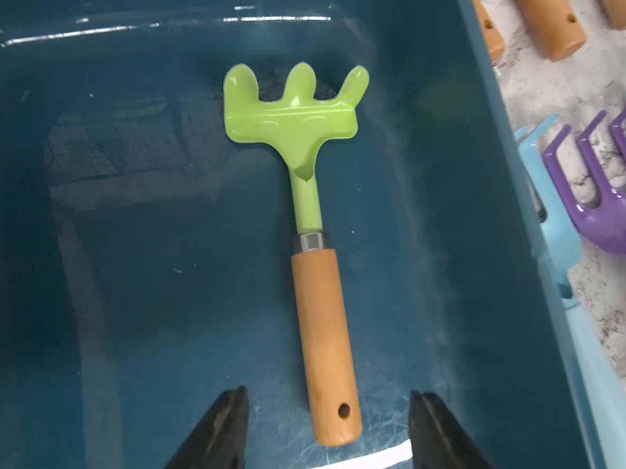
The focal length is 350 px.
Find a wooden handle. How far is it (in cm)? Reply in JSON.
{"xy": [333, 395], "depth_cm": 15.6}
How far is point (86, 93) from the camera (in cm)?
17.4
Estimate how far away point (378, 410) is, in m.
0.185
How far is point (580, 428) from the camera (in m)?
0.133
